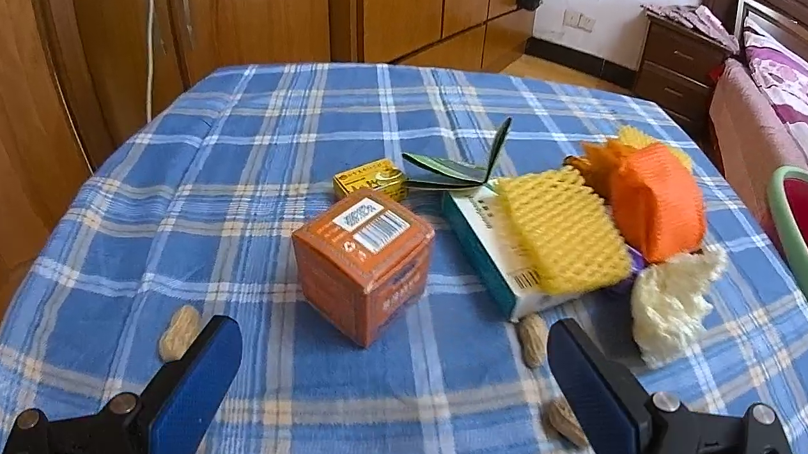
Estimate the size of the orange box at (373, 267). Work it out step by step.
True size: about 5.4 cm
Edges: (320, 215), (408, 301)
Size in the image = sqrt((408 - 320)^2 + (301 - 215)^2) = 123 px
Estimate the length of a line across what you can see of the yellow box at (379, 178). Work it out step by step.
True size: about 4.5 cm
Edges: (334, 177), (405, 180)
Size in the image = sqrt((405 - 334)^2 + (180 - 177)^2) = 71 px
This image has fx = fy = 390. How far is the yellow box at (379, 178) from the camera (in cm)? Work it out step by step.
Distance from the camera = focal length * true size / size in the image = 390 * 4.5 / 71 = 24.7 cm
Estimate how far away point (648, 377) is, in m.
0.157
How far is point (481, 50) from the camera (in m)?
1.474
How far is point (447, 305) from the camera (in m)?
0.193
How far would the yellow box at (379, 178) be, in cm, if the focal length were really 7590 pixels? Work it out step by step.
Distance from the camera = focal length * true size / size in the image = 7590 * 4.5 / 71 = 481.1 cm
